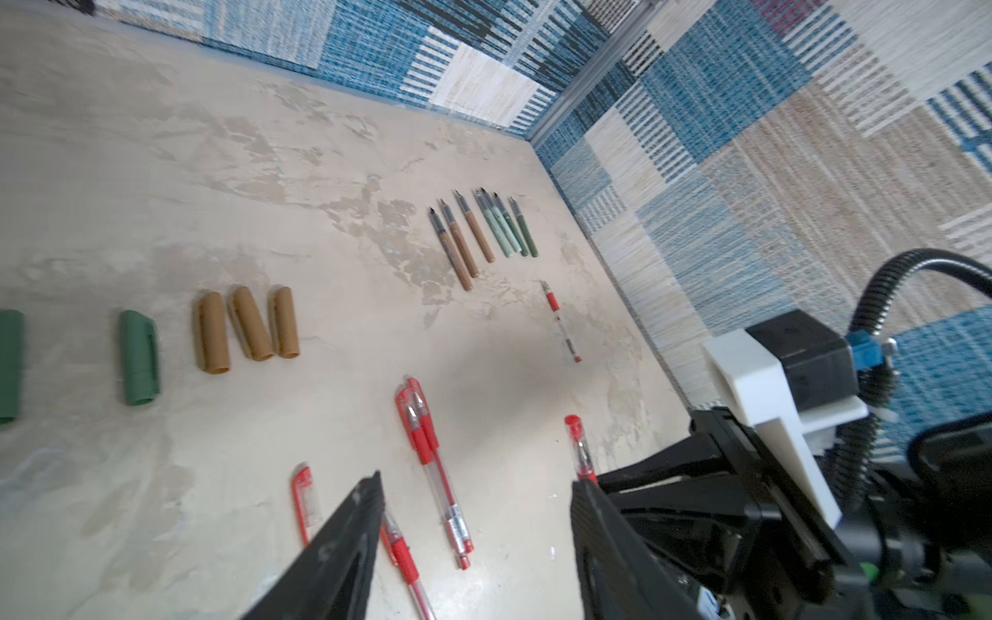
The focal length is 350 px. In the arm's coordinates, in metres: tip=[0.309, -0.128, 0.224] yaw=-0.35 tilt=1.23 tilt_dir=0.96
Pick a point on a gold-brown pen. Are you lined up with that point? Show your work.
Gold-brown pen: pixel (439, 227)
Going straight down, the gripper lands at: (282, 560)
Offset right in the image ≈ 0.085 m
Offset up in the image ≈ 0.356 m
Image right, in the arm's axes = (cos(yaw), sin(yaw)) = (cos(-0.35), sin(-0.35)) = (0.939, -0.343)
Image up, in the arm's axes = (-sin(yaw), cos(yaw)) = (0.343, 0.939)
Move = offset right * image right + offset up * image up = 0.085 * (0.939, -0.343) + 0.356 * (0.343, 0.939) = (0.202, 0.305) m
Target = tip + move = (0.309, -0.128) + (0.202, 0.305) = (0.511, 0.177) m
Length of the move = sqrt(0.202^2 + 0.305^2) = 0.366 m
Lined up (within 0.02 m)? 0.366 >= 0.02, so no
